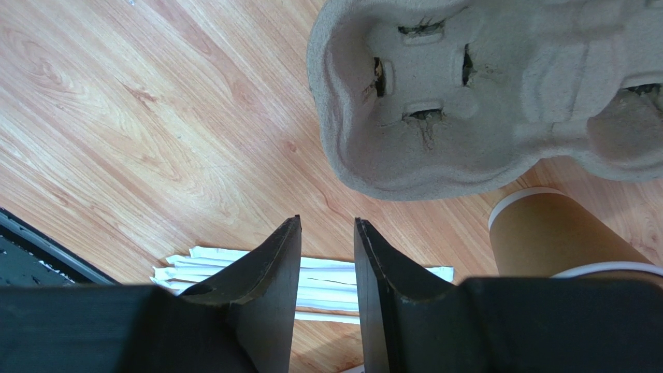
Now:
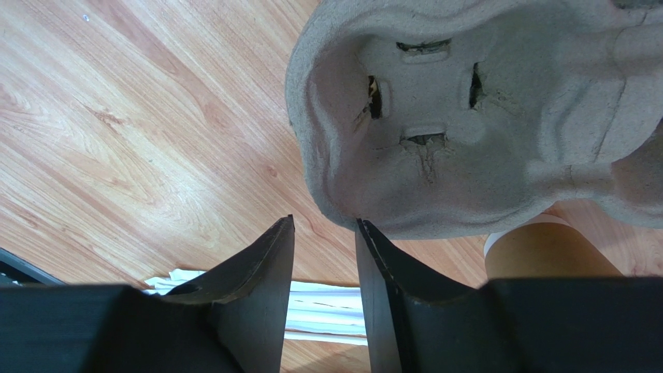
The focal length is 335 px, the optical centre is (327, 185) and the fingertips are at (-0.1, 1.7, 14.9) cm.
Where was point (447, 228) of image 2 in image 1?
[447, 187]
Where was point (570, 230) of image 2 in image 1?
[568, 201]
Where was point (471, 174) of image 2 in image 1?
[466, 143]
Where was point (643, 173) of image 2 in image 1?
[615, 135]
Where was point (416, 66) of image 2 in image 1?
[415, 48]
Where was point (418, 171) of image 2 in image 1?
[419, 140]
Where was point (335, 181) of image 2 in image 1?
[347, 145]
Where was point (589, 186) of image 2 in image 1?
[568, 144]
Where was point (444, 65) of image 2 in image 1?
[439, 46]
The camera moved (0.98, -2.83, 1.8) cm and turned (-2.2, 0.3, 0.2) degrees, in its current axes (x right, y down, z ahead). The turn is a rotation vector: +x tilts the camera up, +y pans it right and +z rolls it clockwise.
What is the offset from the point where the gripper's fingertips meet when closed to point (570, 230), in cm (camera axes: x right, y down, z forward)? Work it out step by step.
Same point in image 1: (568, 201)
Lens distortion: small
With the camera's turn undone = (568, 201) rotated by (2.2, -0.3, -0.2) degrees = (565, 187)
Parallax in y = 187 - 230 = -43 px
Pixels from centre = 187 - 185 = 2 px
Depth = (focal length * move down - pixels from centre * move ahead) / parallax = (335 * (-2.83) - 2 * 1.8) / (-43) = (-948.05 - 3.6) / (-43) = -951.65 / (-43) = 22.1 cm
Right of the camera: about 16.3 cm
Down from the camera: about 3.0 cm
Offset = (right, down, depth) - fingertips = (16.3, 3.0, 22.1) - (-0.1, 1.7, 14.9) = (16.4, 1.3, 7.2) cm
Between the fingers? no
